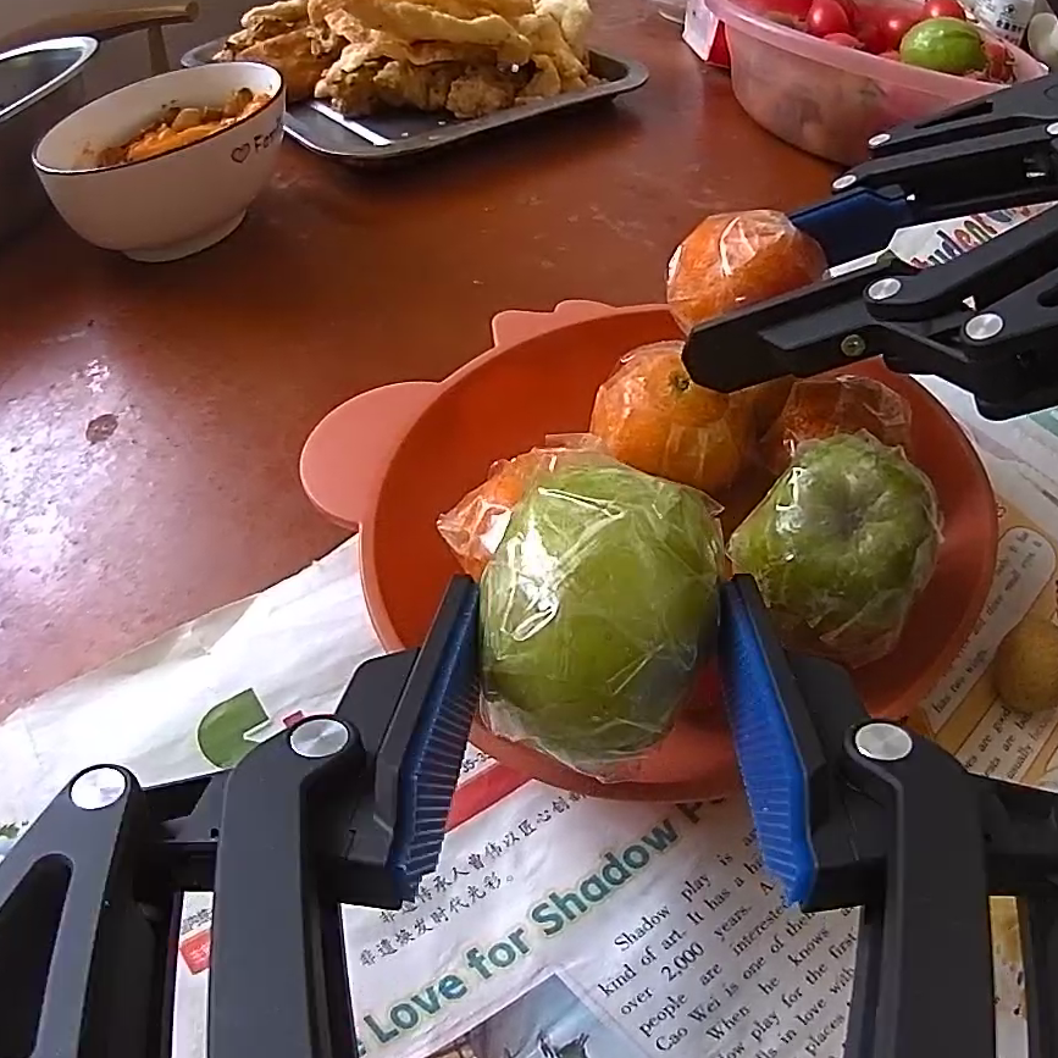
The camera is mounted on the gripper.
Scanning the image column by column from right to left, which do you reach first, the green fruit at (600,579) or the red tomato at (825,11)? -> the red tomato
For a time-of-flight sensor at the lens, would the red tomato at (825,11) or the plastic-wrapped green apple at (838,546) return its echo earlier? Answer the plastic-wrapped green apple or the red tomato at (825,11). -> the plastic-wrapped green apple
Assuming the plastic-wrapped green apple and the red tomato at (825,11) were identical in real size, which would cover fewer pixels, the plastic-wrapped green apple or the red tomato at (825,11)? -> the red tomato
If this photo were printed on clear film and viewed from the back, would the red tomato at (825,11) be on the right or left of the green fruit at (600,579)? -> left
